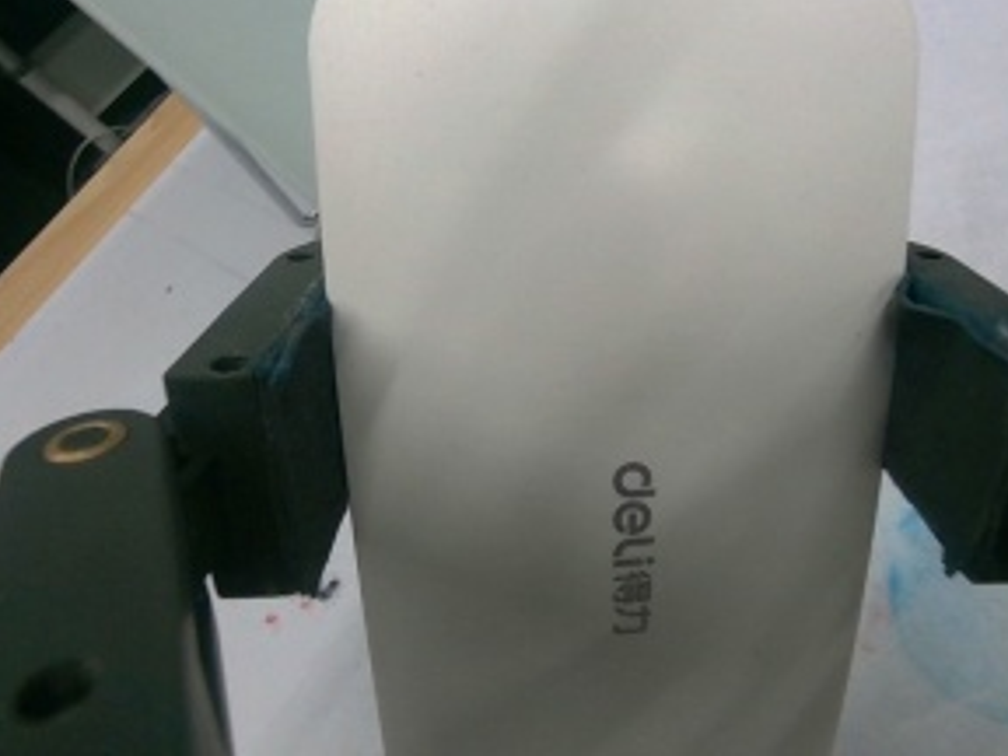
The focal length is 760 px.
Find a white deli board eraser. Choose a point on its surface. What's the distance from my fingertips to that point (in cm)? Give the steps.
Where the fingertips would meet: pixel (601, 303), depth: about 10.8 cm
White deli board eraser: pixel (614, 85), depth: about 8.1 cm
Ahead = object depth - fingertip depth = 8.1 - 10.8 = -2.7 cm
Right of the fingertips: about 0.0 cm
Down from the fingertips: about -2.2 cm
Total distance = sqrt(ahead^2 + right^2 + down^2) = sqrt((-2.7)^2 + 0.0^2 + (-2.2)^2) = 3.5 cm
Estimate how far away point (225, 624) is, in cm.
23.1
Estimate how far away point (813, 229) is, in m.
0.085
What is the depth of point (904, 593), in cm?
16.9
